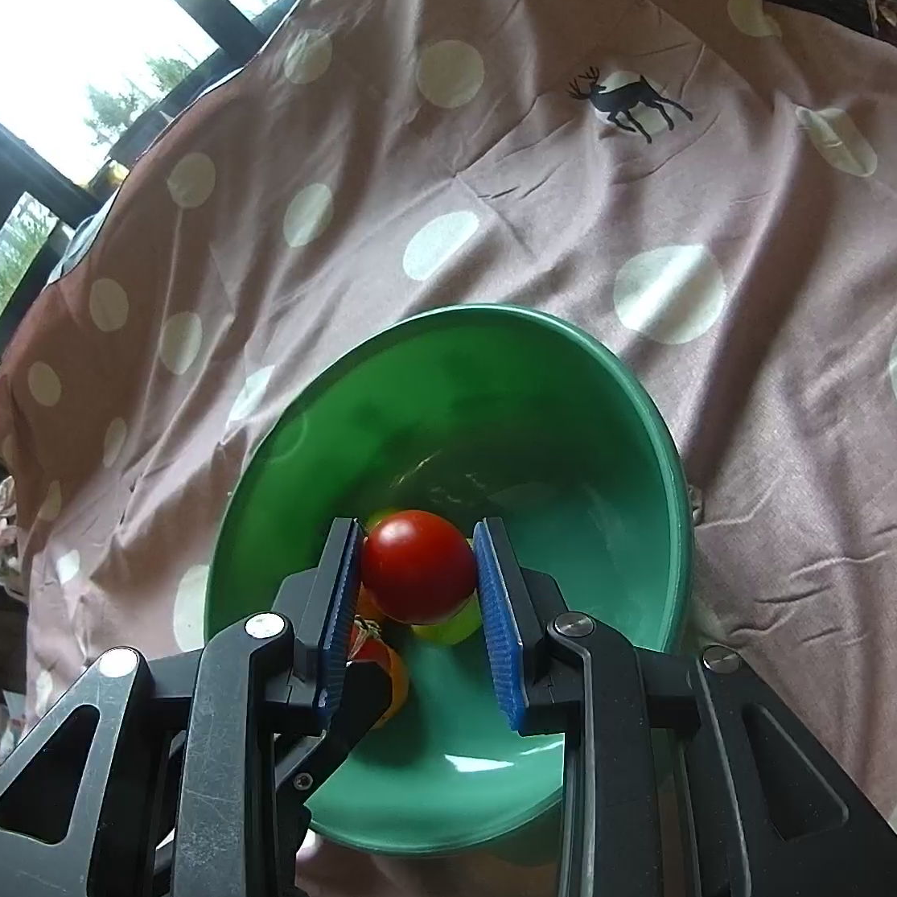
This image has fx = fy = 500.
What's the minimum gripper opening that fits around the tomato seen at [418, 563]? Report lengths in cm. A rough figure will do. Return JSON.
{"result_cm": 3}
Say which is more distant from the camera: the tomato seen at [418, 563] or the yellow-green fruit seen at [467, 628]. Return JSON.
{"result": "yellow-green fruit"}
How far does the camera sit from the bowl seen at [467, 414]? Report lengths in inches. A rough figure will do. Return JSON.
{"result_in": 10}
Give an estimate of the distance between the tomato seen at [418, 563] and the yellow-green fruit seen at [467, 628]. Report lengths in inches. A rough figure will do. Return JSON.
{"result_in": 4}
